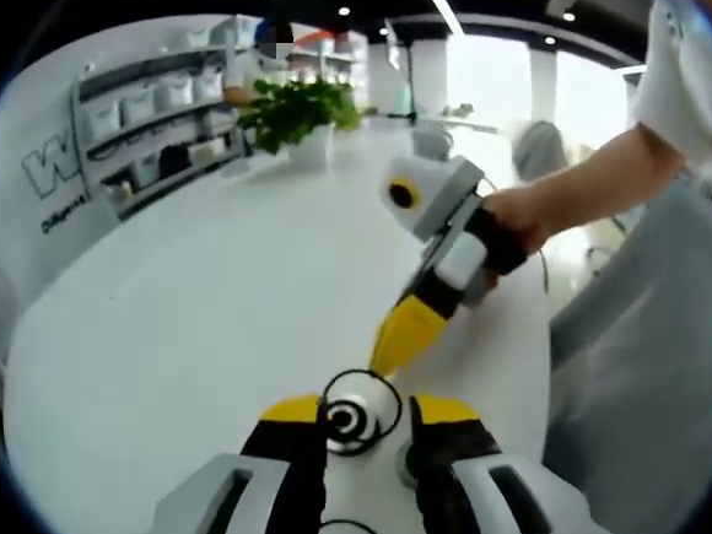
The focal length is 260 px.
What's the spatial distance between the wheel at pixel (346, 424) and the surface at (323, 292)? (Unit: centimetres) Tell me briefly.
It's about 15.4 centimetres.
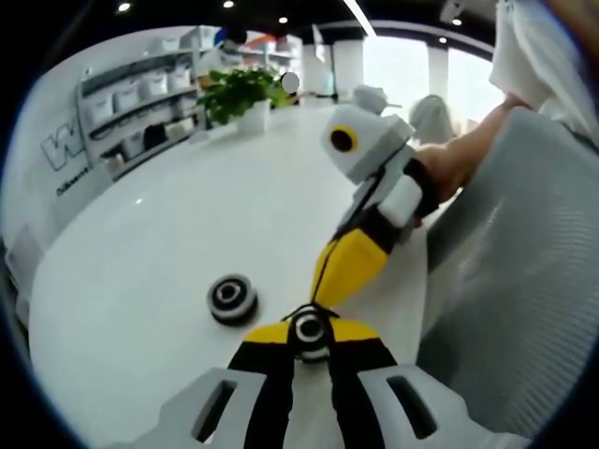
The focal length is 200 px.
What's the spatial distance between the clamped wheel at pixel (311, 332) and the surface at (259, 128)? (Unit: centimetres) Tell me briefly.
It's about 77.4 centimetres.
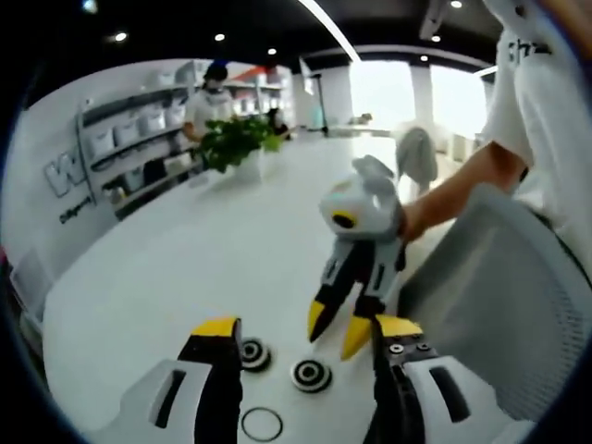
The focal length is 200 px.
What's the spatial distance between the plant at pixel (236, 139) and the surface at (329, 59)? (Unit: centimetres) Tell me briefly.
It's about 533.5 centimetres.
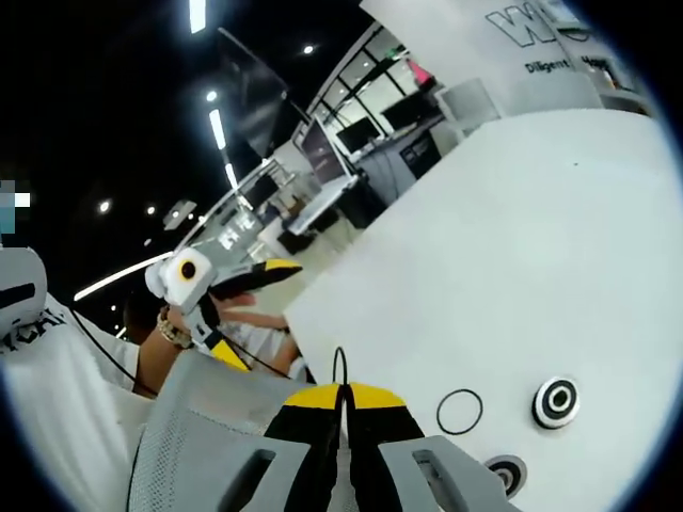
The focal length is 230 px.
What's the spatial distance between the surface at (329, 418) and the surface at (348, 284)? (Unit: centimetres) Tell me briefly.
It's about 38.0 centimetres.
